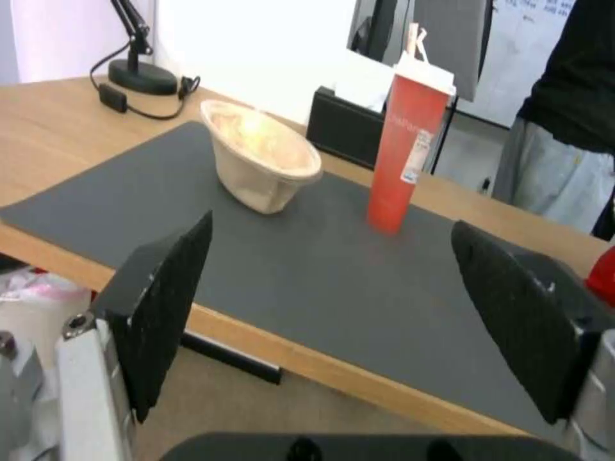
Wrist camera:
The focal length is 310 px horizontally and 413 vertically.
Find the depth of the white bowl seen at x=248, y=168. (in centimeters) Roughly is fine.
Approximately 37 cm.
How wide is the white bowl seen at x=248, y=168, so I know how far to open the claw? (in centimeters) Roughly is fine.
Approximately 17 cm.
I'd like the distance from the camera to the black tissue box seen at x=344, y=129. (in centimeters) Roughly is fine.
Approximately 70 cm.
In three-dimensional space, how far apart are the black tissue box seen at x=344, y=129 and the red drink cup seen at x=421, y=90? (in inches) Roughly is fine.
Approximately 12 in.
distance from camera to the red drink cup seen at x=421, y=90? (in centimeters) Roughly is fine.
Approximately 40 cm.
